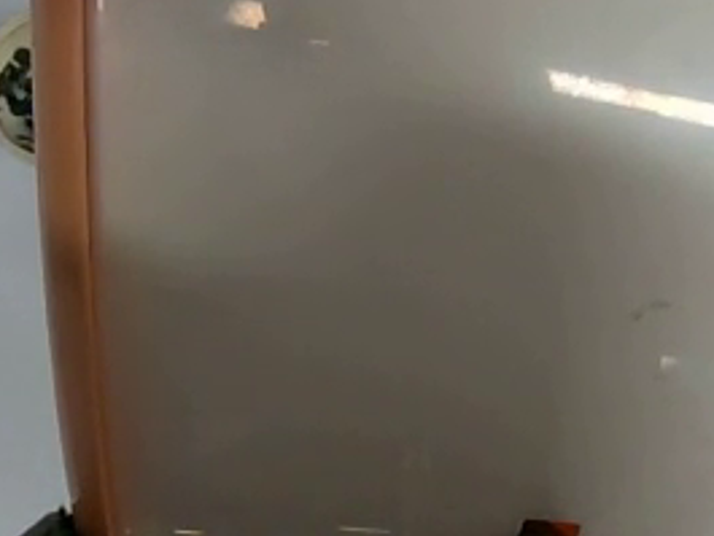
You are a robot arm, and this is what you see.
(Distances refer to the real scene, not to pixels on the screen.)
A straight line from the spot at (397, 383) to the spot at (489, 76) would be 1.3 inches long.
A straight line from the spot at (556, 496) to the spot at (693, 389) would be 0.8 inches long.
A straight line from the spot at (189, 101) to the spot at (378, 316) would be 1.2 inches long.
